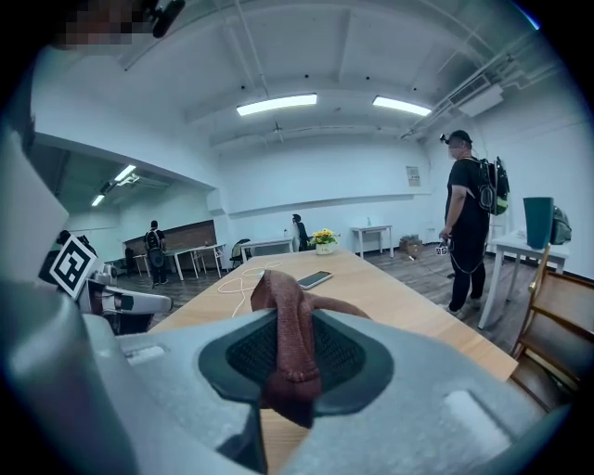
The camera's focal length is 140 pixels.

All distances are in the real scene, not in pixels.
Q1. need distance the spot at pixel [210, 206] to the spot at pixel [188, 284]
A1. 1.89 m

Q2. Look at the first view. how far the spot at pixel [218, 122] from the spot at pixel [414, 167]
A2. 4.87 m

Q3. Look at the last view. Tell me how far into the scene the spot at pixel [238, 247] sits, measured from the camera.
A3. 3.08 m

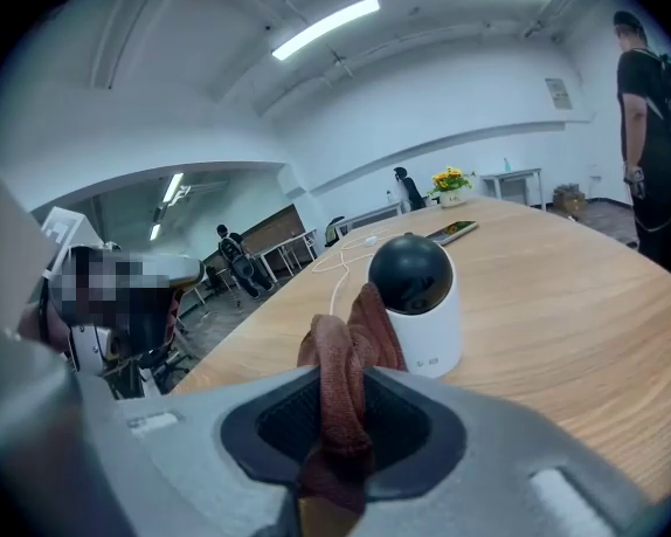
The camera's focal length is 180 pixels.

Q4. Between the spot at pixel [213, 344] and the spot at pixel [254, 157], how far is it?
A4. 2.87 m

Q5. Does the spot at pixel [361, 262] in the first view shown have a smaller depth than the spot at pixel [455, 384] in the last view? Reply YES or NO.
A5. NO

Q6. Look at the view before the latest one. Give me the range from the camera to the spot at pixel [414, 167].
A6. 2.93 m

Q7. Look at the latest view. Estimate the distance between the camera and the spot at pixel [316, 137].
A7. 2.79 m

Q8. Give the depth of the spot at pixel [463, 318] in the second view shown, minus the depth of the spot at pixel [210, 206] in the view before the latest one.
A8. -2.88 m

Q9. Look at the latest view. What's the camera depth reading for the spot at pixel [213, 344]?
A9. 2.21 m

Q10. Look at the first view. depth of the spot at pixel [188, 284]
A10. 2.59 m

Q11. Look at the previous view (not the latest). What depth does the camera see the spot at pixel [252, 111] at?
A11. 1.67 m

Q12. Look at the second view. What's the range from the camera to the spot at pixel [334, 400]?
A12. 0.07 m

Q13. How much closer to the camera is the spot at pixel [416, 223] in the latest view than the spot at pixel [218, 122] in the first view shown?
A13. 1.49 m

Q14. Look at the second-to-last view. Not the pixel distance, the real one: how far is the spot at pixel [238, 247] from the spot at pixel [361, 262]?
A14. 2.94 m

